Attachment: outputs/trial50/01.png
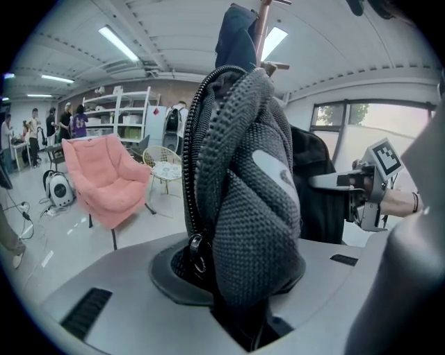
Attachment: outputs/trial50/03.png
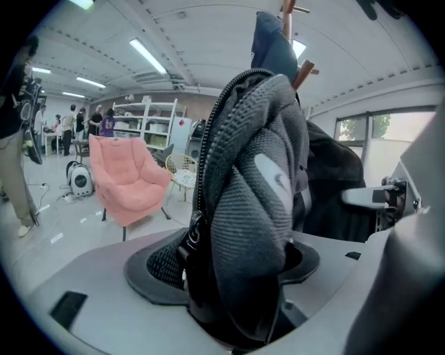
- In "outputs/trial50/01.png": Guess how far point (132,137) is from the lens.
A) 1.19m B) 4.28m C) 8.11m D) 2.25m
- D
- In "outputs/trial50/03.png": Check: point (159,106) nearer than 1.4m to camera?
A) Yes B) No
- B
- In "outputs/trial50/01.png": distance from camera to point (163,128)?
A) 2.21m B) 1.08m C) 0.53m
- A
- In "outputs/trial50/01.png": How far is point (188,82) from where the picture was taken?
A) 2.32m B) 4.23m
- A
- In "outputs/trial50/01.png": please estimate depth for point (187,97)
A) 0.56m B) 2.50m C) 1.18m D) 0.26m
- B
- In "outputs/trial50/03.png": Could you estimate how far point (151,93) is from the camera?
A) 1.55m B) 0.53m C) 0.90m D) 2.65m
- D
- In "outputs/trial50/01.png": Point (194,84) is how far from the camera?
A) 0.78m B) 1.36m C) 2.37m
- C
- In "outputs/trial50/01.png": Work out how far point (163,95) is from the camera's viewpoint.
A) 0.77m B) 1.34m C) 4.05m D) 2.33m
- D
